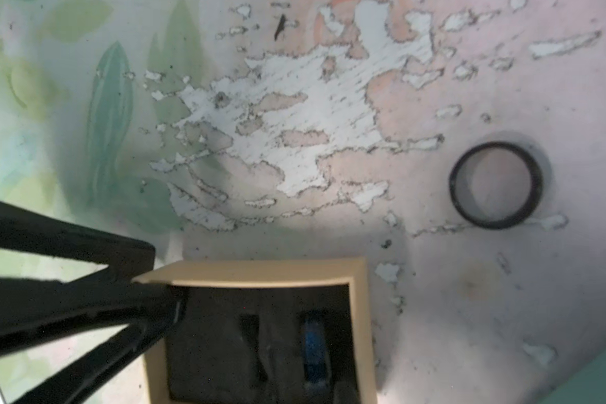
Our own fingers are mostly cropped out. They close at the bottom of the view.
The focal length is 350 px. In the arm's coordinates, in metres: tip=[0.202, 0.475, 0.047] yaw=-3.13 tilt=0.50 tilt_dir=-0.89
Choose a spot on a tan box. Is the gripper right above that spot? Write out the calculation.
Tan box: at (361, 339)
Going straight down, the gripper lands at: (320, 355)
Offset right in the image: about 0.014 m
Offset up in the image: about 0.009 m
Image right, in the arm's axes = (cos(yaw), sin(yaw)) = (cos(-3.13), sin(-3.13)) = (-1.000, -0.012)
Image up, in the arm's axes = (-sin(yaw), cos(yaw)) = (0.012, -1.000)
Move = offset right * image right + offset up * image up = 0.014 * (-1.000, -0.012) + 0.009 * (0.012, -1.000) = (-0.014, -0.009) m
New position = tip + move = (0.202, 0.475) + (-0.014, -0.009) = (0.188, 0.466) m
Length of the move = sqrt((-0.014)^2 + (-0.009)^2) = 0.017 m
Lined up (within 0.02 m)? 0.017 < 0.02, so yes
